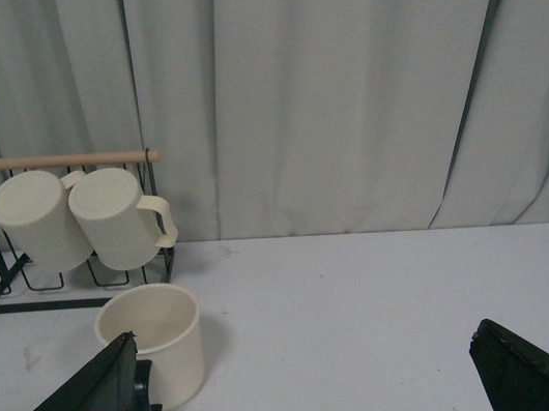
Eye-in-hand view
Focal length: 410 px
Query: The cup at (161, 312), relative to the gripper: left side or right side?
Result: left
Query: What's the remaining forward stroke to the cup at (161, 312) (meters)?
Result: 0.261 metres
